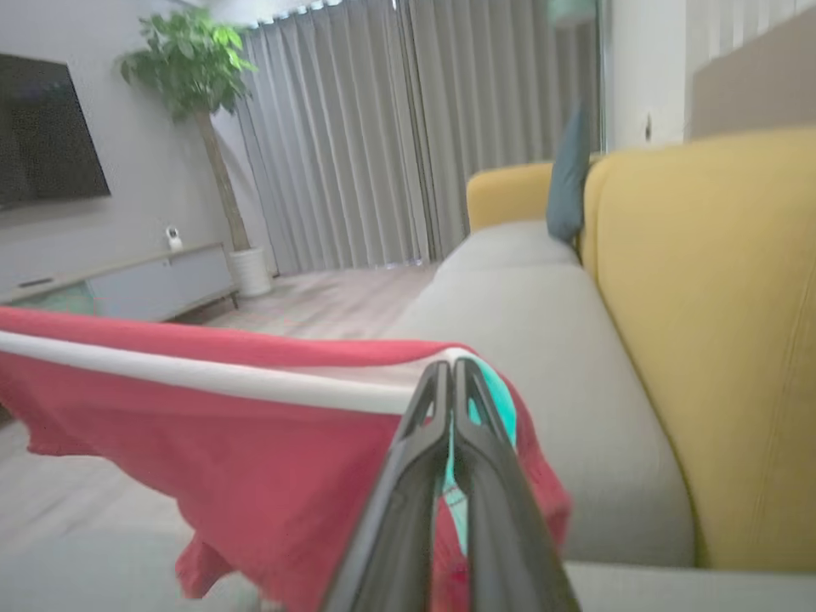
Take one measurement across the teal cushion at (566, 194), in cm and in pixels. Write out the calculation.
True size ≈ 49.7 cm
Edge pixels: (562, 241), (575, 111)
Size in pixels = √((575 - 562)² + (241 - 111)²) = 131 px
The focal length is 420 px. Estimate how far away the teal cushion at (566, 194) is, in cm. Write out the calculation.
Depth = focal length · true size / size in pixels = 420 · 49.7 / 131 = 159.3 cm
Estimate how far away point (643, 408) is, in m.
0.60
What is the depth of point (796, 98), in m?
0.80
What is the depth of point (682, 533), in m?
0.48
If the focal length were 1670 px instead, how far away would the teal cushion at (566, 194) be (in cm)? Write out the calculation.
Depth = focal length · true size / size in pixels = 1670 · 49.7 / 131 = 633.6 cm
